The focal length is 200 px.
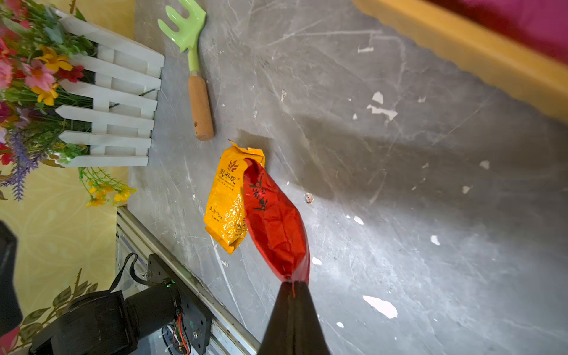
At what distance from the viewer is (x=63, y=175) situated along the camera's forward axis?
430mm

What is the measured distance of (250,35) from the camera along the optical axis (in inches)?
9.24

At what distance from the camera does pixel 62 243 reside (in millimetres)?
458

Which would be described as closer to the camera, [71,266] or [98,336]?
[98,336]

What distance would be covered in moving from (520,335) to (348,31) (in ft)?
0.763

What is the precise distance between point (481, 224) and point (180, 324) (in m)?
0.403

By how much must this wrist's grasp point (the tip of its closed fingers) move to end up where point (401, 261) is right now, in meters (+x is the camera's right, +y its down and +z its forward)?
(0.086, 0.010, 0.062)

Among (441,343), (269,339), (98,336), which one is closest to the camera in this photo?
(269,339)

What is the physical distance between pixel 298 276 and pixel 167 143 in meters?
0.359

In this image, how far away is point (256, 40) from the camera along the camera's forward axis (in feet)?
0.754

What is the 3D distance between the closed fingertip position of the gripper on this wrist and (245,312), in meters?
0.210

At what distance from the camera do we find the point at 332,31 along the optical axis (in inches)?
7.07

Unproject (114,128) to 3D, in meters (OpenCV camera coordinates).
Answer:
(-0.301, -0.080, 0.341)

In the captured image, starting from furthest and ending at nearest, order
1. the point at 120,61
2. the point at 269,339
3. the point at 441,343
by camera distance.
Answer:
the point at 120,61
the point at 441,343
the point at 269,339

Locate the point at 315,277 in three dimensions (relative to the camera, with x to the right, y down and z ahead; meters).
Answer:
(0.026, 0.093, 0.201)

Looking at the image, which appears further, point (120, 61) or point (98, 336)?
point (120, 61)

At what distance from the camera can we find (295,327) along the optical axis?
6.6 cm

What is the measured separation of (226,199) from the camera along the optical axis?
0.704ft

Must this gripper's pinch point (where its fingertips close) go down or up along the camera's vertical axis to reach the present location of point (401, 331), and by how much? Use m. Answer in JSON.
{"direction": "down", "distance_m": 0.064}

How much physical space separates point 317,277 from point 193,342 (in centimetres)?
26.1

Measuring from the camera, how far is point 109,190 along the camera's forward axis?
377mm

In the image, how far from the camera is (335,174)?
0.603 ft

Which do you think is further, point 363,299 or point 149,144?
point 149,144

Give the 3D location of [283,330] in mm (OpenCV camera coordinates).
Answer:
(-2, 46, 64)

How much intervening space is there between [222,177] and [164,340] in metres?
0.311

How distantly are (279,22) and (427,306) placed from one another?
0.276 metres

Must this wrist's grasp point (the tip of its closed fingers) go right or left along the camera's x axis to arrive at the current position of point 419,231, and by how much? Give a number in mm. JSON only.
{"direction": "right", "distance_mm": 96}
